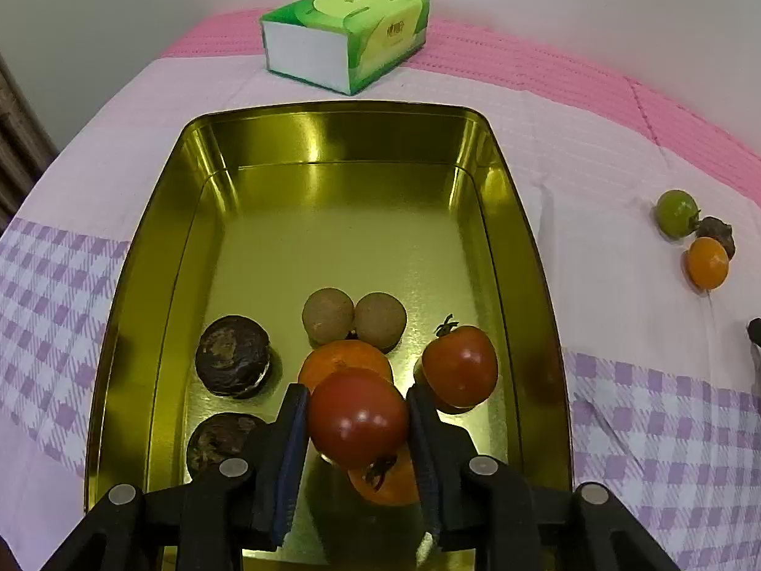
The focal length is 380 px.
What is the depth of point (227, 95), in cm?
28.6
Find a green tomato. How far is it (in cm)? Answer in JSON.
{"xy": [676, 212], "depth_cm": 19.5}
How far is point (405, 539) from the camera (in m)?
0.138
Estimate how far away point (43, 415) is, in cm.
15.8
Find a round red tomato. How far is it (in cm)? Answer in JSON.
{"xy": [359, 414], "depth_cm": 10.1}
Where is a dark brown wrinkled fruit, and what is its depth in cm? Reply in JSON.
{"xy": [232, 362], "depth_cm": 15.2}
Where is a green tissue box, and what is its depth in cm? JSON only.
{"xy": [342, 37], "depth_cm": 23.4}
